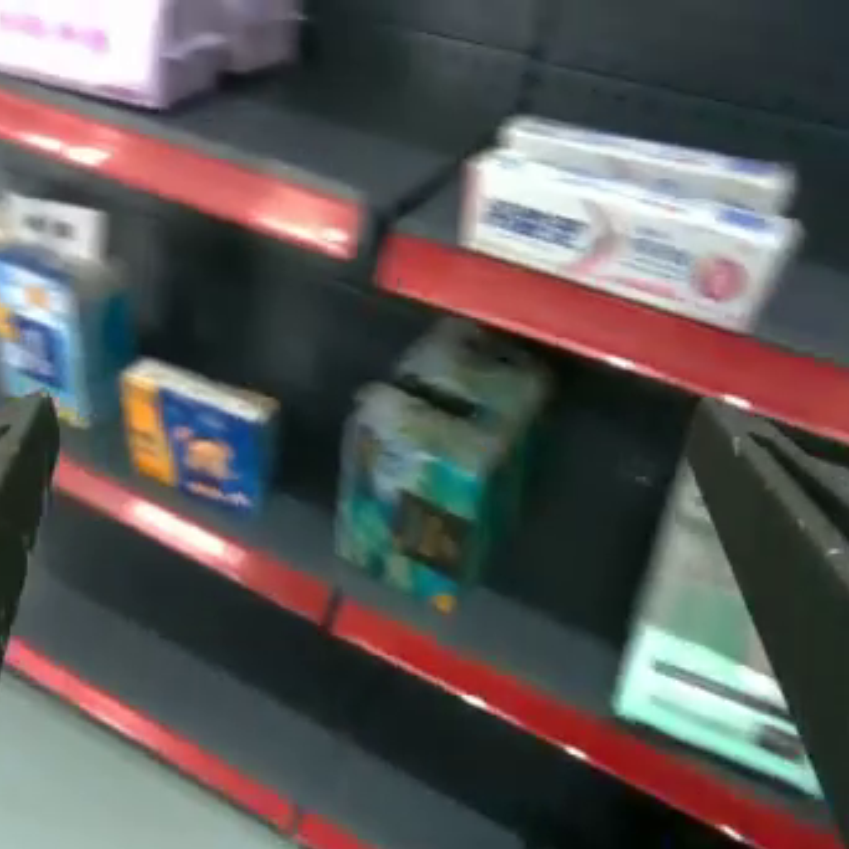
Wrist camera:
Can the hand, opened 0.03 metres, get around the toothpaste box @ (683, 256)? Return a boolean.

False

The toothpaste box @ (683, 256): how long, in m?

0.190 metres.

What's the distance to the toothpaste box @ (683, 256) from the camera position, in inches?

19.1 inches.

